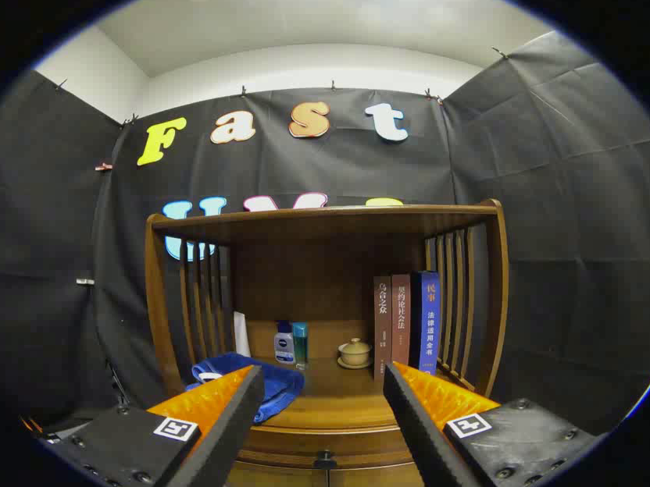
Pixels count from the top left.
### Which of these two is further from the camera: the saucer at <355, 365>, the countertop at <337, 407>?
Looks like the saucer.

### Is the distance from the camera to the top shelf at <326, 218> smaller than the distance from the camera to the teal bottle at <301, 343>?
Yep.

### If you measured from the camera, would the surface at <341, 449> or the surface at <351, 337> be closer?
The closer one is the surface at <341, 449>.

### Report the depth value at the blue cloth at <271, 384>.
Close to 37.5 cm.

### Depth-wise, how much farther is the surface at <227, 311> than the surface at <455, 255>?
The surface at <227, 311> sits 12.9 cm further back.

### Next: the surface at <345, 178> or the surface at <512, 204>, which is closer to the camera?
the surface at <512, 204>

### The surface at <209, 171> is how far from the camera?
Close to 105.8 cm.

